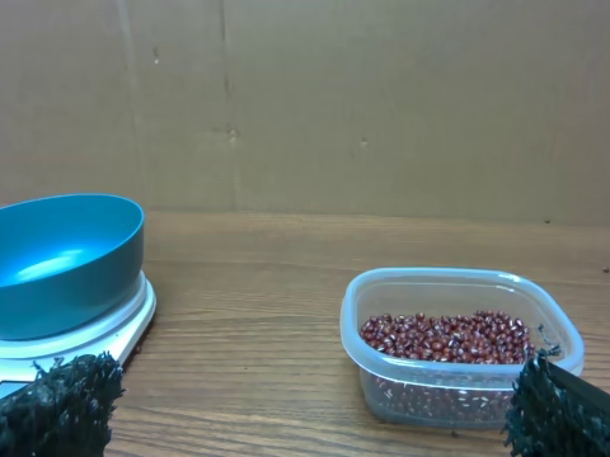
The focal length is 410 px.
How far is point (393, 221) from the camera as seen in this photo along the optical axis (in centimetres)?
60.6

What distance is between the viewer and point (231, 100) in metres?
0.582

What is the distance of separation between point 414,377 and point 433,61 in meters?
0.427

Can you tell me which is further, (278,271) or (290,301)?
(278,271)

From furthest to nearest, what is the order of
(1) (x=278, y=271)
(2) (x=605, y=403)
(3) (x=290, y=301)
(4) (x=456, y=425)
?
(1) (x=278, y=271)
(3) (x=290, y=301)
(4) (x=456, y=425)
(2) (x=605, y=403)

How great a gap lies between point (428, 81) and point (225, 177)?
0.321 metres

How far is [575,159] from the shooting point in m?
0.553

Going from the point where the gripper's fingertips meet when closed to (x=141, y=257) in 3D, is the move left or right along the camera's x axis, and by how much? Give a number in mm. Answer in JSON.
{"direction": "left", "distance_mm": 147}

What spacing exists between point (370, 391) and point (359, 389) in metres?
0.040

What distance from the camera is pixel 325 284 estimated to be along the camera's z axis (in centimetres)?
46.0

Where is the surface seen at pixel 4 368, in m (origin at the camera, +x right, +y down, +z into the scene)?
(-0.230, 0.108, 0.323)

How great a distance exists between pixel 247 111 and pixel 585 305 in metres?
0.477

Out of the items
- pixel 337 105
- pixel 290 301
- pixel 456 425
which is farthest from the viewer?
pixel 337 105

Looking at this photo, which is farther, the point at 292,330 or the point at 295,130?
the point at 295,130

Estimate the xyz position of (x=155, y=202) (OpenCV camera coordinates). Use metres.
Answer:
(-0.237, -0.042, 0.664)

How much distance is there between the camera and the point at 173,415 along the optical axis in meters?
0.307

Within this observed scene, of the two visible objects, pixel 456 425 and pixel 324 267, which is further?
pixel 324 267

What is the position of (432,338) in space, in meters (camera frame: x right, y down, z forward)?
(0.097, 0.083, 0.309)

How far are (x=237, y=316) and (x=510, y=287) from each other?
0.251 meters

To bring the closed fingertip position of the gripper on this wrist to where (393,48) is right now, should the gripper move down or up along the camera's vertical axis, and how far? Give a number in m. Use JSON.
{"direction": "up", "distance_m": 0.267}

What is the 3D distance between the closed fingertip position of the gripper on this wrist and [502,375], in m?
0.194

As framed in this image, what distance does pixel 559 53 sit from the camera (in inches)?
19.75

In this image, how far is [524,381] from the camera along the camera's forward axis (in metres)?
0.094

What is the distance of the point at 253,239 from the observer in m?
0.563

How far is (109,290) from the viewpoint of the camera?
0.338 metres

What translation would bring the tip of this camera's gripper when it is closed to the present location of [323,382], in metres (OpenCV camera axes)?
(0.012, 0.090, 0.237)

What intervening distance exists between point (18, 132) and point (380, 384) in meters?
0.662
